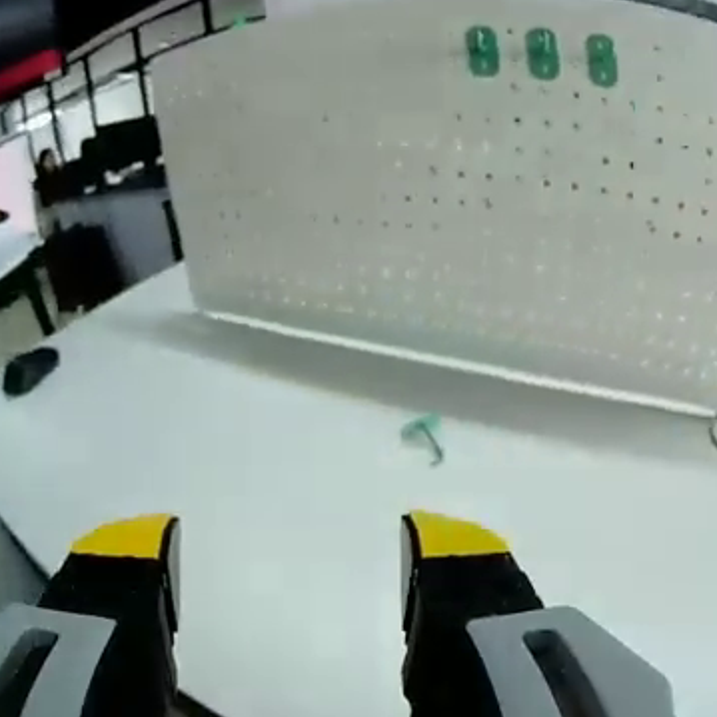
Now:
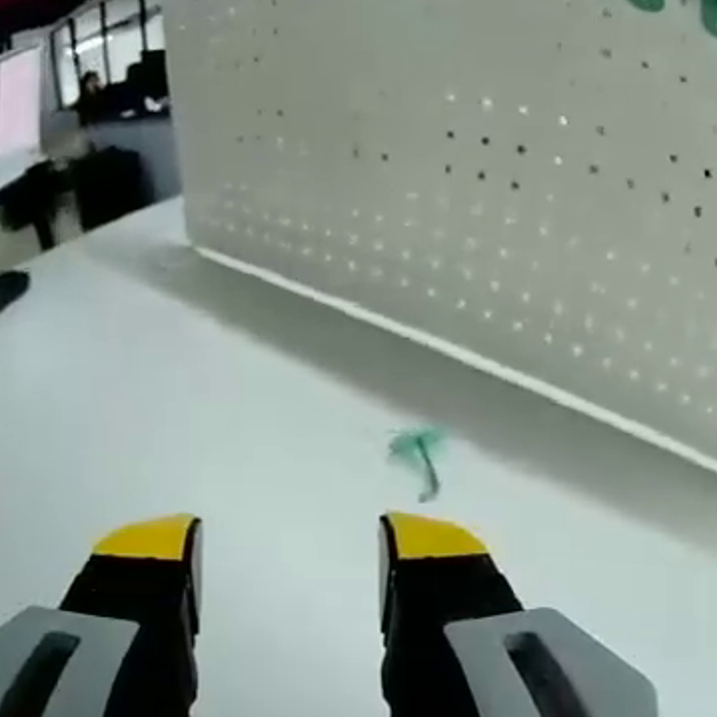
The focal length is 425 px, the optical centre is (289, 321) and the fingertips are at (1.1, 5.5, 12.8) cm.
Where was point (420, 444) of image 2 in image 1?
[423, 427]
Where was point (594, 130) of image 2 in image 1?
[520, 176]
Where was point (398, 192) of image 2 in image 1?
[373, 245]
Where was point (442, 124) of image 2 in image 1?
[401, 189]
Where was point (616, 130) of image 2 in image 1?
[535, 173]
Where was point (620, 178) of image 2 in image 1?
[544, 208]
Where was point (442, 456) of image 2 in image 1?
[443, 433]
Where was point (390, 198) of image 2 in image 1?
[367, 251]
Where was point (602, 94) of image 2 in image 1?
[522, 148]
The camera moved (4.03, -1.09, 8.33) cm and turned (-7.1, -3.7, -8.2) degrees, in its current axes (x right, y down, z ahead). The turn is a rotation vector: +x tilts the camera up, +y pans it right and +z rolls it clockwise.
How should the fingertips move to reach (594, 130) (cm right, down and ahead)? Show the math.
Same point in image 1: (520, 176)
Lens distortion: too large to triangulate
Depth by eye ≈ 18.8 cm
Right of the camera ≈ 18.4 cm
Down from the camera ≈ -11.5 cm
From the fingertips = (right, down, depth) - fingertips = (18.4, -11.5, 18.8) - (1.1, 5.5, 12.8) = (17.3, -17.0, 6.0) cm
Between the fingers? no
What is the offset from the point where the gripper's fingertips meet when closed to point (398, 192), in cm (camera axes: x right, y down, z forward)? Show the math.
Same point in image 1: (373, 245)
Lens distortion: too large to triangulate
Depth by eye ≈ 30.6 cm
Right of the camera ≈ 8.3 cm
Down from the camera ≈ -9.8 cm
From the fingertips = (right, down, depth) - fingertips = (8.3, -9.8, 30.6) - (1.1, 5.5, 12.8) = (7.2, -15.3, 17.8) cm
Between the fingers? no
